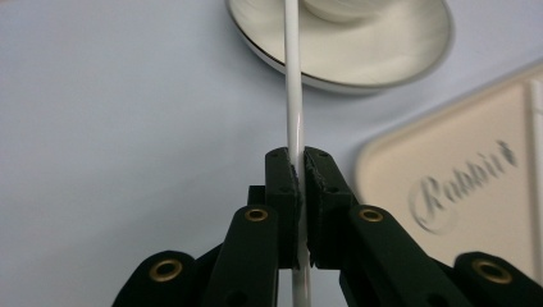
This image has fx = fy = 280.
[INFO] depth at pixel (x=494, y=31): 27.4 cm
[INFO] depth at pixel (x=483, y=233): 17.5 cm
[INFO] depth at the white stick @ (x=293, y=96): 10.7 cm
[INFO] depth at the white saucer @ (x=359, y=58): 22.6 cm
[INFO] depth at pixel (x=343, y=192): 7.3 cm
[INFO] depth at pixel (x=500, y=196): 18.8 cm
